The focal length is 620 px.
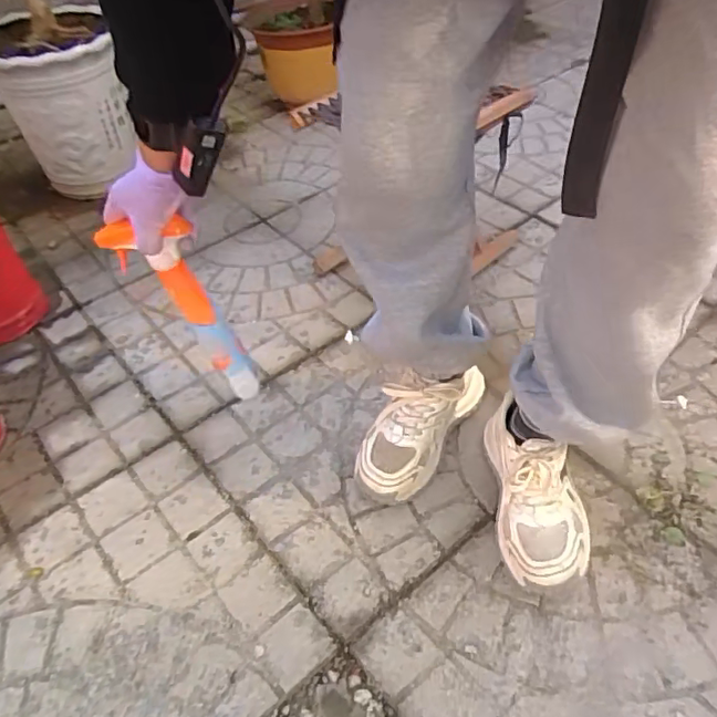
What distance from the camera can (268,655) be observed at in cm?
70.3

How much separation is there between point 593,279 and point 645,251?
0.093 meters

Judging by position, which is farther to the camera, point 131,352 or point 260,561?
point 131,352

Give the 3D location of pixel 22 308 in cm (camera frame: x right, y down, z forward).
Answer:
(-61.0, -9.4, 117.2)

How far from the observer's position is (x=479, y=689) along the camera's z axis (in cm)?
65.1

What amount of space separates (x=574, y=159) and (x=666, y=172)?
8.4cm

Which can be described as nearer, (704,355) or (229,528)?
(229,528)

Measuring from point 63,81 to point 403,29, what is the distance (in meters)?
1.068

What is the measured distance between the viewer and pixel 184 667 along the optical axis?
70.4 cm

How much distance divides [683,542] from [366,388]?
0.478 m

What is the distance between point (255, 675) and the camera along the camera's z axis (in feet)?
2.261

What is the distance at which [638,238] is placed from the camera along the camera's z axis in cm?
47.7

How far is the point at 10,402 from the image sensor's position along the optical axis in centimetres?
100.4

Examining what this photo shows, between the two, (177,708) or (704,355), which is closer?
(177,708)

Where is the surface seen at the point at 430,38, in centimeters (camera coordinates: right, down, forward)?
(5.9, -25.7, 48.5)

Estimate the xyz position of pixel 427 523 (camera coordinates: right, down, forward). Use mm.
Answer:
(91, 211, 792)

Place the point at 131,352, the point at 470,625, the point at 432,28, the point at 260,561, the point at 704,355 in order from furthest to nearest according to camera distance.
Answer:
the point at 131,352 > the point at 704,355 > the point at 260,561 > the point at 470,625 > the point at 432,28

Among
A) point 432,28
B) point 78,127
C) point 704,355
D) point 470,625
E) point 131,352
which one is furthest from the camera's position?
point 78,127

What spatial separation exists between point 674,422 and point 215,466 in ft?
2.168

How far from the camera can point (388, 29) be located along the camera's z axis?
1.585ft

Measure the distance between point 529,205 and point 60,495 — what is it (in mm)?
1019

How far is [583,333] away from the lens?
592 mm

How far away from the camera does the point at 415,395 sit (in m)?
0.790
